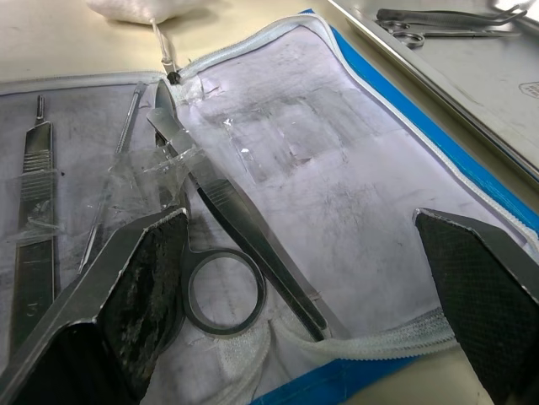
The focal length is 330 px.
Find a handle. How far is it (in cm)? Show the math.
Pixel: (194, 261)
Edges: (217, 336), (226, 249)
Size in pixels = √((226 − 217)² + (336 − 249)²) = 87 px
True size ≈ 2.6 cm
Distance from the camera = focal length × true size / size in pixels = 330 × 2.6 / 87 = 9.9 cm
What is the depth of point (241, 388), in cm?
7.9
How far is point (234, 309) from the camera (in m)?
0.093
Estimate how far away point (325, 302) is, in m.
0.093
